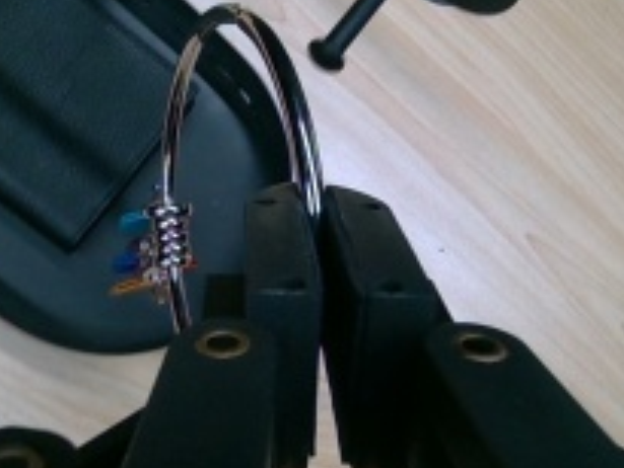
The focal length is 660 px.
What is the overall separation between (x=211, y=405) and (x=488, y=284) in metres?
0.31

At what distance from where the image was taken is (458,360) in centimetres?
7.2

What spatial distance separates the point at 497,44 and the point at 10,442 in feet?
1.18

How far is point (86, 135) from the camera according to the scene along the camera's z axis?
0.29 meters

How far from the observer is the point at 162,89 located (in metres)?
0.30

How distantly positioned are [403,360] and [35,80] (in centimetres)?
26.2

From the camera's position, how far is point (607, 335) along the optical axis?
0.38 metres

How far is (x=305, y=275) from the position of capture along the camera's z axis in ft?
0.27

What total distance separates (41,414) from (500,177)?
0.26m

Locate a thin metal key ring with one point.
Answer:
[238,22]

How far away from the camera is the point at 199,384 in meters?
0.07

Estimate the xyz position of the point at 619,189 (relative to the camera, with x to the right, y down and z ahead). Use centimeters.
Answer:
(17.2, -2.5, 38.7)

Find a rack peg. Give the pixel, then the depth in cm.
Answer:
(366,4), 14.2 cm

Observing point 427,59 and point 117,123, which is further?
point 427,59

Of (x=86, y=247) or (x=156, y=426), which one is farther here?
(x=86, y=247)

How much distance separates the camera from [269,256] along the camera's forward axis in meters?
0.09

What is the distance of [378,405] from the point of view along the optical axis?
3.29 inches

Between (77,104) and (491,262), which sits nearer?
(77,104)

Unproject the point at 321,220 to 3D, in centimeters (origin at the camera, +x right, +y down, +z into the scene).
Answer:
(0.1, -0.2, 11.1)
